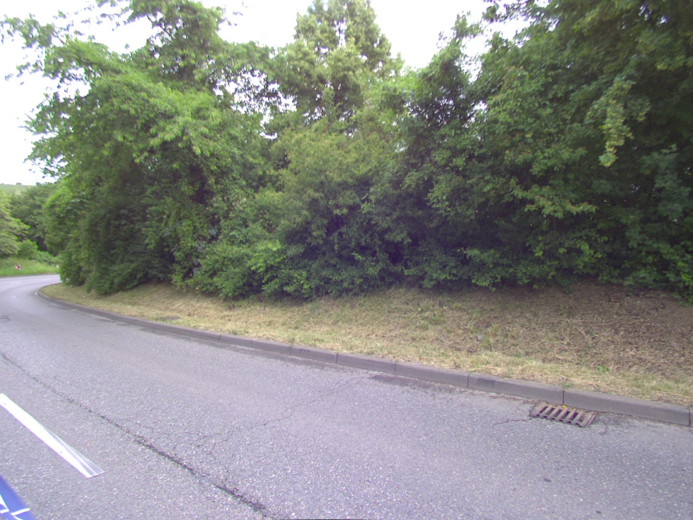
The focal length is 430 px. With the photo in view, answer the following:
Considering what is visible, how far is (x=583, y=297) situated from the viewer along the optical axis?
6809mm

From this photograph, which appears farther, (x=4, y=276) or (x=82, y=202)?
(x=4, y=276)

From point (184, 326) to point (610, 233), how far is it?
343 inches

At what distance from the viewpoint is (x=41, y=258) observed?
59330 mm

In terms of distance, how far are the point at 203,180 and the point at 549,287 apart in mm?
11565

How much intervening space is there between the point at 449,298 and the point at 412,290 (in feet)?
2.98

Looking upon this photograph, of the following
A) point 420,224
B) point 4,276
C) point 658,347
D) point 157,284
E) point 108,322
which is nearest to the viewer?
point 658,347

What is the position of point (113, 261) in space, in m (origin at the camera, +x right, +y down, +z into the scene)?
(-11.10, 0.06, 20.09)

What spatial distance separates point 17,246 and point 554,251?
224 feet

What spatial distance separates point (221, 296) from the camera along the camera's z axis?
1221 centimetres

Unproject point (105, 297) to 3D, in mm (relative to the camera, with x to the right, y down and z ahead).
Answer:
(-10402, 1592, 18254)

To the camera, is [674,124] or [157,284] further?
[157,284]

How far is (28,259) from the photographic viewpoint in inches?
2253

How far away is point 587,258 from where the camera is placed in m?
6.95

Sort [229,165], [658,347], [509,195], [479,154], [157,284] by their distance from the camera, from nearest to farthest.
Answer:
[658,347], [509,195], [479,154], [229,165], [157,284]

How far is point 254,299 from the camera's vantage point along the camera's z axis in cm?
1136

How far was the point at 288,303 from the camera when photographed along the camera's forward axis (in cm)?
1039

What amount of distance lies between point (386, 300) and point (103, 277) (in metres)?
15.4

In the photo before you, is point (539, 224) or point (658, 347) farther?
point (539, 224)

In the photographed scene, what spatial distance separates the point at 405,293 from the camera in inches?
343

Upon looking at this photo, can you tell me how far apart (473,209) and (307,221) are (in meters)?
3.56

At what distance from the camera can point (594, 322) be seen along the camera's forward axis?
6.32 metres

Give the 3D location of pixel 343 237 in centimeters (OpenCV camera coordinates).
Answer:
(-8, -50, 1000)
